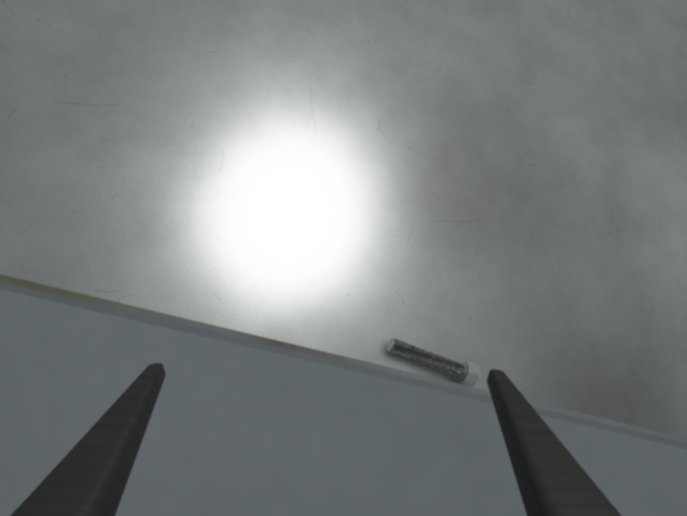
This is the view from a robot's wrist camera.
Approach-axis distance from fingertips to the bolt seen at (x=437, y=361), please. About 4.5 cm.
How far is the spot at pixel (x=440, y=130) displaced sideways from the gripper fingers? Approximately 5.5 cm to the right.
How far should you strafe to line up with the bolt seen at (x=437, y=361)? 4.4 cm to the right or so.
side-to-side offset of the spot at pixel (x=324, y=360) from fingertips From here, 0.3 cm to the left.
